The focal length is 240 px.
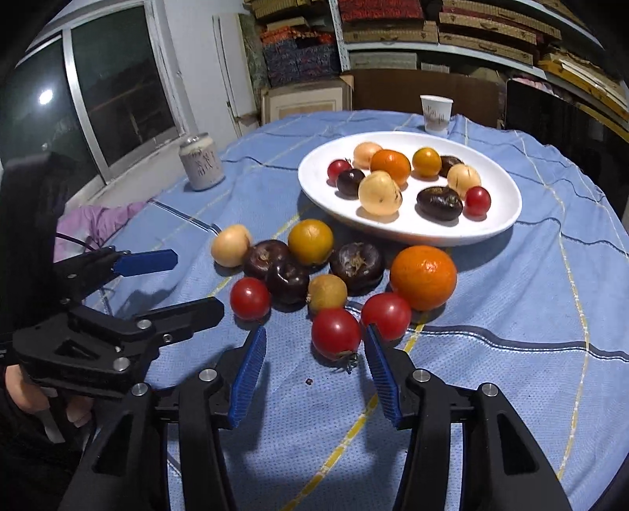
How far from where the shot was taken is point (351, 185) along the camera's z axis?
0.779ft

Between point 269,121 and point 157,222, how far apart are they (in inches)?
56.76

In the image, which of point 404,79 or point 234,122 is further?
point 234,122

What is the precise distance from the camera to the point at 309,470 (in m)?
0.095

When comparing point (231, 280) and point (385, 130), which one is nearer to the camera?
point (231, 280)

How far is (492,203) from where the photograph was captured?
8.28 inches

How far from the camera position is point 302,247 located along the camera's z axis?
0.607ft

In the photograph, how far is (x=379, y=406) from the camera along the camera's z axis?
0.378 ft

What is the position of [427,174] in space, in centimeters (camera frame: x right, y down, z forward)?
(13.4, -11.3, 25.5)

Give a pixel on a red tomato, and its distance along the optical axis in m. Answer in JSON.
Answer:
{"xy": [336, 333], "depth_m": 0.130}

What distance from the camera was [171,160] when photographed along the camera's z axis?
1.099m

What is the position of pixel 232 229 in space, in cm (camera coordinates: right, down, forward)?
(-7.3, -3.4, 20.1)

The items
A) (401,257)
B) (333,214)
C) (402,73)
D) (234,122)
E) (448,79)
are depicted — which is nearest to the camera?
(401,257)

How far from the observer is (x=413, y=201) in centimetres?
23.4

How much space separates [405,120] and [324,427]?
640mm

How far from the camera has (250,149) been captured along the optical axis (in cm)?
45.9

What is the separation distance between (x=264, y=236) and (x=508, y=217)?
240 mm

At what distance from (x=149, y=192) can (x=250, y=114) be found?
2.816 ft
